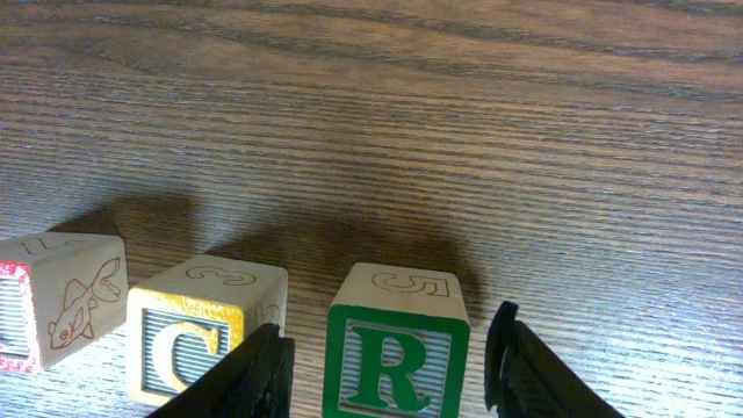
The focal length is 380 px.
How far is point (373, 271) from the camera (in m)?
0.103
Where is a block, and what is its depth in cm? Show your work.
Location: (398, 324)
Edges: (326, 339), (467, 348)
Apparent size = √((467 - 326)² + (348 - 339)²) = 141 px
True size ≈ 3.0 cm
Depth = focal length · true size / apparent size = 380 · 3.0 / 141 = 8.1 cm
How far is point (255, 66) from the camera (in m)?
0.107
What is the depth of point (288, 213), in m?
0.112
